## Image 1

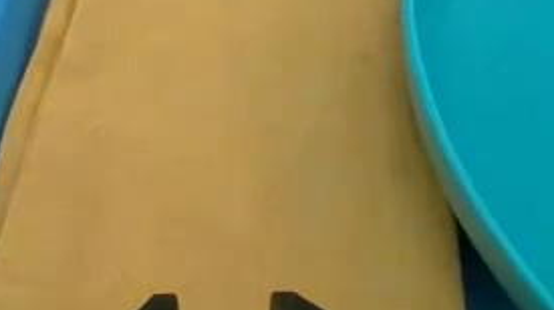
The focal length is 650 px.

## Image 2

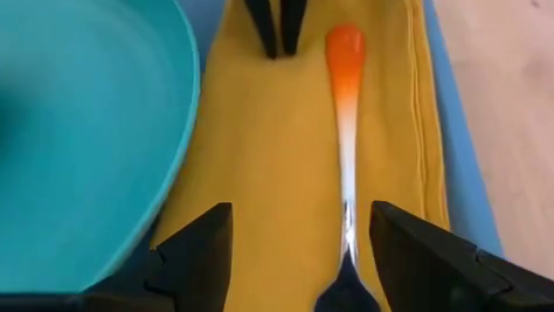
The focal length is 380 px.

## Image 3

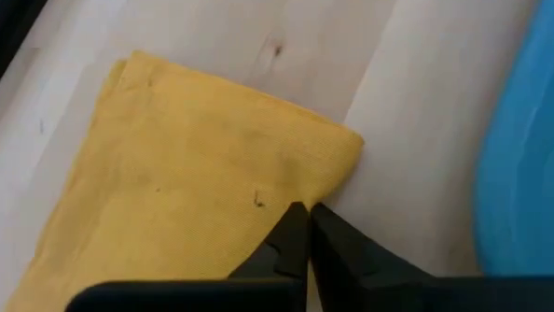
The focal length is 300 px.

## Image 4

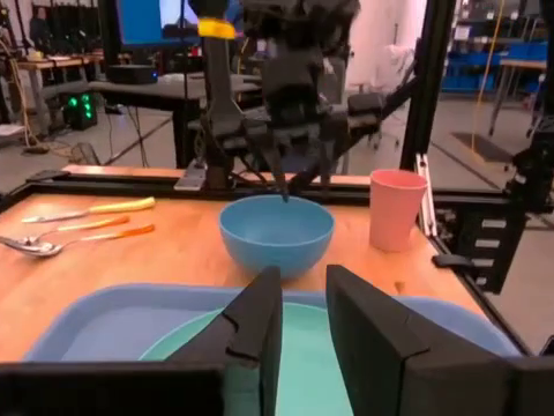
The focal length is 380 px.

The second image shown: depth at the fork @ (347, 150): 6.7 in
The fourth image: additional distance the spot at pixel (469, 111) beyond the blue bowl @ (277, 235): 168.5 in
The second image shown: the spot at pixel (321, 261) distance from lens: 5.7 in
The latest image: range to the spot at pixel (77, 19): 168.6 in
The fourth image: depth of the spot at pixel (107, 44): 43.1 in
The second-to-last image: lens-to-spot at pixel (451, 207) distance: 3.8 in
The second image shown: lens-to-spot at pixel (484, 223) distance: 5.6 in
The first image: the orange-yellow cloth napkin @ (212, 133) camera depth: 6.8 in
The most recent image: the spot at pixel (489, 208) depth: 27.0 in
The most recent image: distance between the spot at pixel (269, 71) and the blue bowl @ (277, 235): 9.2 in
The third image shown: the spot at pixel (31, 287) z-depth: 5.2 in
